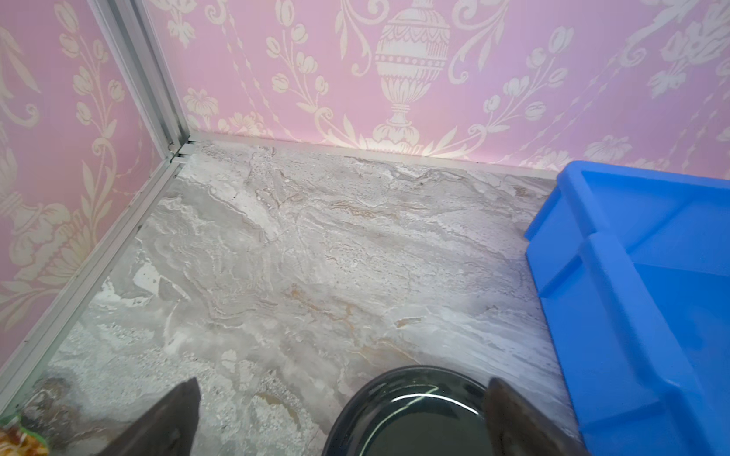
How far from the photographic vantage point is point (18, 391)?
19.1cm

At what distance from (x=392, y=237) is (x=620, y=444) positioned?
0.681 feet

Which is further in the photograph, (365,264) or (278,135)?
(278,135)

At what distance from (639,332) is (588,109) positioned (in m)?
0.313

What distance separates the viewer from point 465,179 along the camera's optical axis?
38.7cm

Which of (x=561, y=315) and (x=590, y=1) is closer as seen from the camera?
(x=561, y=315)

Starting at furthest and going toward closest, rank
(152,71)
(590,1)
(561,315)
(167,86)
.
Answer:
(167,86), (152,71), (590,1), (561,315)

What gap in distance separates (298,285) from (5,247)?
252mm

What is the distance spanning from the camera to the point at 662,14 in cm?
31.1

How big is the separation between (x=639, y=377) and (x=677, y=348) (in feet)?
0.076

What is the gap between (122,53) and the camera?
0.317m

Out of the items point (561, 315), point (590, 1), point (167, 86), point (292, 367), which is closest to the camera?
point (292, 367)

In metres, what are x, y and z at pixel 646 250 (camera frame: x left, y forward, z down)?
(-0.268, 0.306, 0.020)

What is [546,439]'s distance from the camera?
7.2cm

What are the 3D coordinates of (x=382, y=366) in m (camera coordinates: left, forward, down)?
(-0.012, 0.234, 0.101)

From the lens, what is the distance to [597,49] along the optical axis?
13.17 inches

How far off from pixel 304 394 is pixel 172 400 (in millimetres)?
152

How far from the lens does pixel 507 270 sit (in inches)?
11.98

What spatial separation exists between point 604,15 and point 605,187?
0.584 feet

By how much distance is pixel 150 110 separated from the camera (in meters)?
0.366

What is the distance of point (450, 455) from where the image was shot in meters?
0.203

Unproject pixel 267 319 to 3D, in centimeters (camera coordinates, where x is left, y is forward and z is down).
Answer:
(8.3, 24.3, 7.2)

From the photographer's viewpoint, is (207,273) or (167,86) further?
(167,86)
